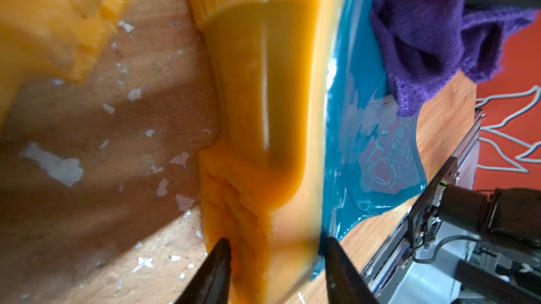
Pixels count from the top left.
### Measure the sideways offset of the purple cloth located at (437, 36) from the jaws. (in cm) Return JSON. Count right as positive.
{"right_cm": 8.5}

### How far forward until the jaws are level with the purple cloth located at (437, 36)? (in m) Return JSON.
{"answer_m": 0.056}

